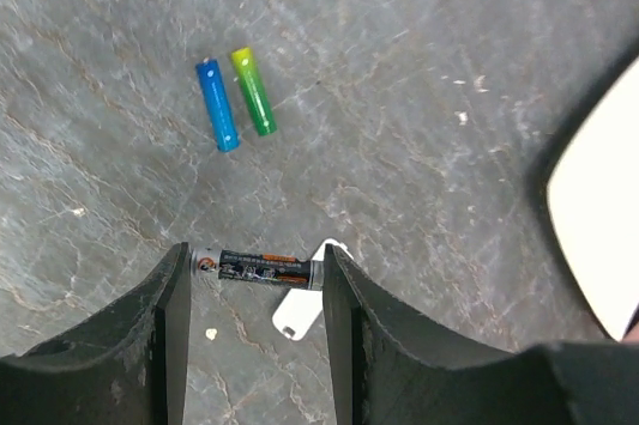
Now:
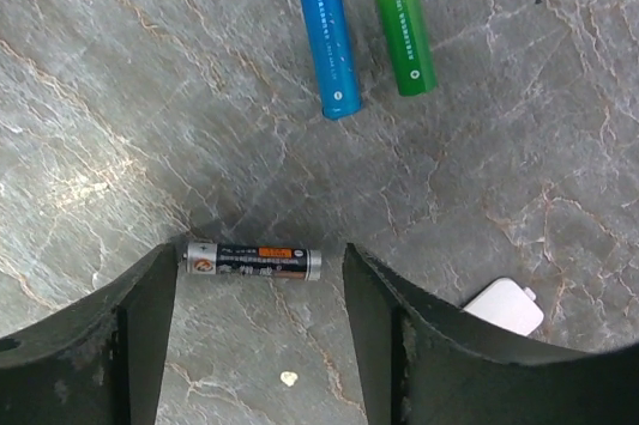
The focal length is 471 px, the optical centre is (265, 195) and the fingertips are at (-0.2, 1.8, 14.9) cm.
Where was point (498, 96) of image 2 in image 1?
[307, 132]
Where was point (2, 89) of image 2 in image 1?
[11, 150]
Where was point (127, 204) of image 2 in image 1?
[97, 221]
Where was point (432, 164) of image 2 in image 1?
[280, 174]
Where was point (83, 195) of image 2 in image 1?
[66, 219]
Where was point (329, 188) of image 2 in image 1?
[224, 195]
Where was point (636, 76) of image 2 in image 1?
[368, 117]
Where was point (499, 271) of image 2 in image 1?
[325, 234]
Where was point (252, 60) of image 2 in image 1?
[174, 122]
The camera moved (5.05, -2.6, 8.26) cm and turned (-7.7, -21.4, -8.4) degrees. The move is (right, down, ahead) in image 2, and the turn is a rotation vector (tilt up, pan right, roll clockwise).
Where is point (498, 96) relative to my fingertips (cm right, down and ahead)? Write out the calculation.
In image 1: (307, 132)
Lens distortion: small
Without the rotation = (307, 132) rotated by (7.7, 21.4, 8.4) degrees = (519, 76)
Disparity in x = 519 - 498 = 21 px
Pixels from centre = 519 - 265 = 254 px
Depth = (focal length * move right - pixels from centre * move ahead) / disparity = (471 * 5.05 - 254 * 8.26) / 21 = (2378.55 - 2098.04) / 21 = 280.51 / 21 = 13.4 cm
Right of the camera = (x - centre x) * depth / focal length = (498 - 265) * 13.4 / 471 = 6.6 cm
Down from the camera = (y - centre y) * depth / focal length = (96 - 195) * 13.4 / 471 = -2.8 cm
From the fingertips = (right, down, depth) - fingertips = (6.6, -2.8, 13.4) - (-0.2, 1.8, 14.9) = (6.8, -4.6, -1.5) cm
If I closed now, would that point be between the fingertips? no
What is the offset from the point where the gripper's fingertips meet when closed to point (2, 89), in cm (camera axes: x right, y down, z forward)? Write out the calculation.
In image 1: (11, 150)
Lens distortion: small
Without the rotation = (11, 150) rotated by (7.7, 21.4, 8.4) degrees = (216, 72)
Disparity in x = 216 - 2 = 214 px
Pixels from centre = 216 - 265 = -49 px
Depth = (focal length * move right - pixels from centre * move ahead) / disparity = (471 * 5.05 - (-49) * 8.26) / 214 = (2378.55 - (-404.74)) / 214 = 2783.29 / 214 = 13.0 cm
Right of the camera = (x - centre x) * depth / focal length = (2 - 265) * 13.0 / 471 = -7.3 cm
Down from the camera = (y - centre y) * depth / focal length = (89 - 195) * 13.0 / 471 = -2.9 cm
From the fingertips = (right, down, depth) - fingertips = (-7.3, -2.9, 13.0) - (-0.2, 1.8, 14.9) = (-7.1, -4.7, -1.9) cm
If I closed now, would that point be between the fingertips? no
